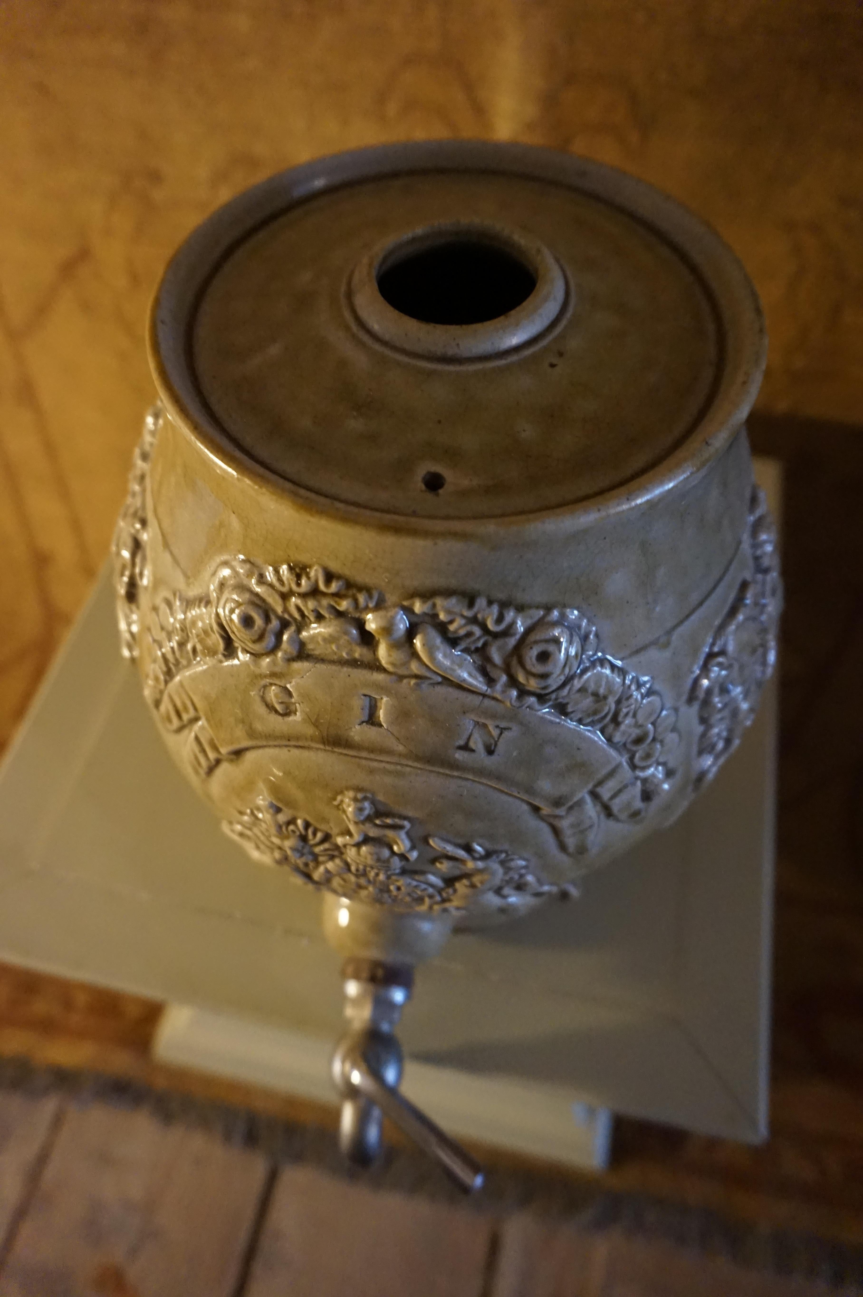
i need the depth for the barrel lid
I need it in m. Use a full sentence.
From the viewpoint of this photo, the barrel lid is 0.442m away.
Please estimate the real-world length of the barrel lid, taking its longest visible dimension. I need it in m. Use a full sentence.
The longest visible dimension of the barrel lid is 0.203m.
